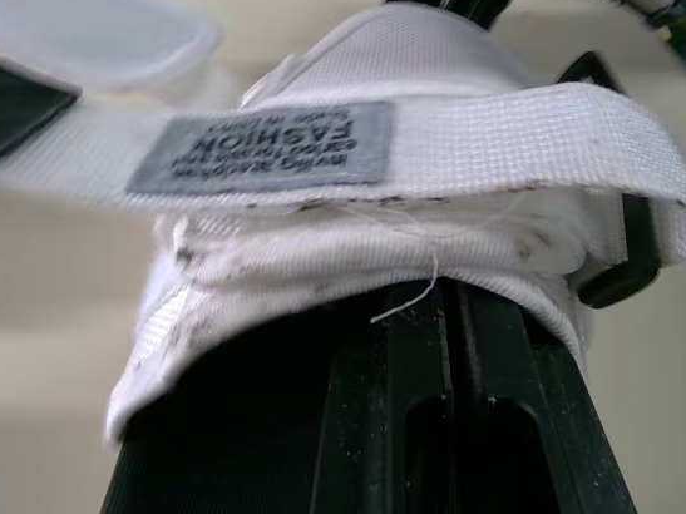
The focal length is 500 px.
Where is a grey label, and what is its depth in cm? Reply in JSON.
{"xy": [269, 151], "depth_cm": 6.7}
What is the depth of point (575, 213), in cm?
7.4
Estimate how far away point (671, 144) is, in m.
0.071
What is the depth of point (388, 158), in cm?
6.4
